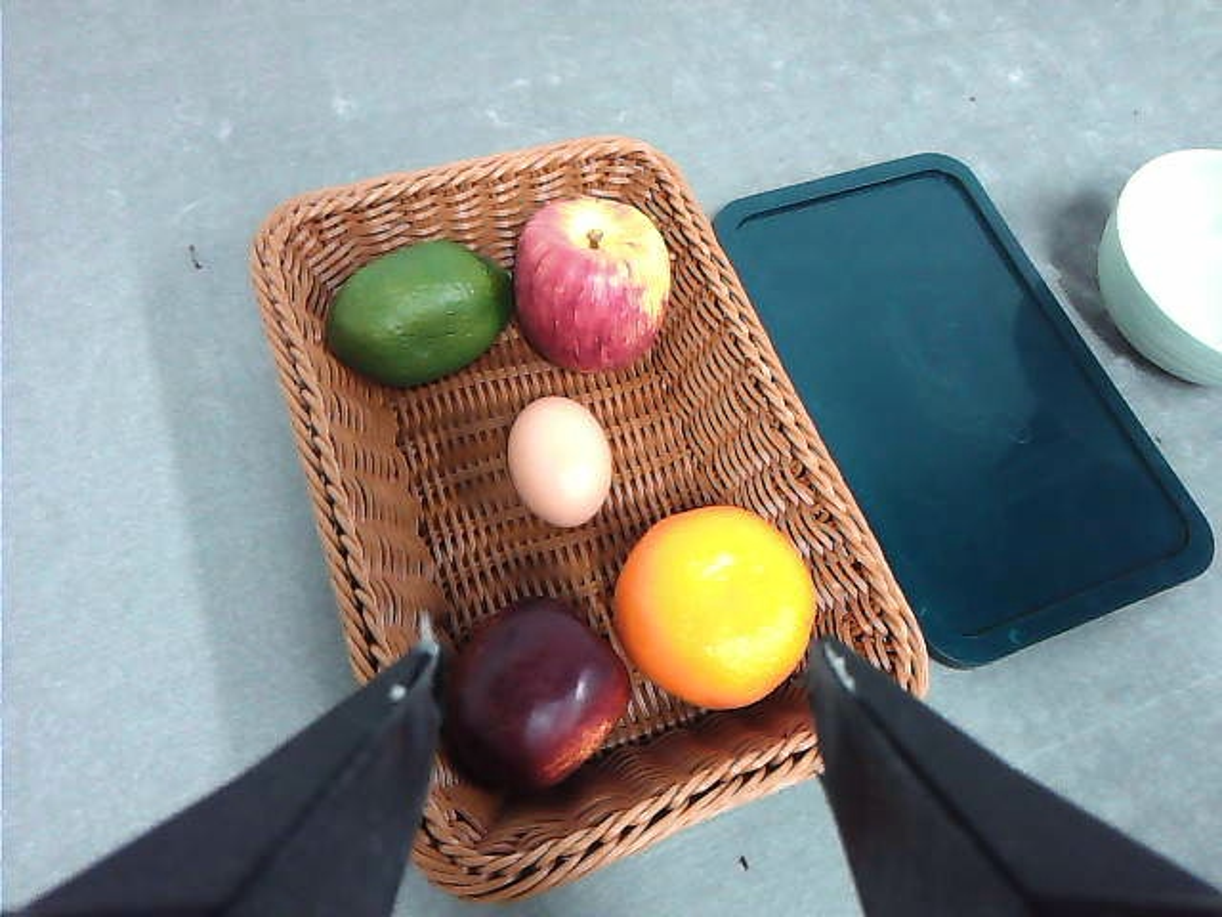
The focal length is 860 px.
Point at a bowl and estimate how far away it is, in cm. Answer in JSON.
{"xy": [1159, 249], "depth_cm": 50.8}
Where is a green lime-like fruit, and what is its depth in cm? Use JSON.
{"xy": [426, 306], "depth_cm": 36.9}
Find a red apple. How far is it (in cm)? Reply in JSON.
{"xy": [592, 272], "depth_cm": 36.3}
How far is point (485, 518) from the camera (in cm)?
38.5
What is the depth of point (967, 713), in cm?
38.1
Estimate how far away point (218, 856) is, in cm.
7.5
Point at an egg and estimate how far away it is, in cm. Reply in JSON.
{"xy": [558, 440], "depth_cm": 36.2}
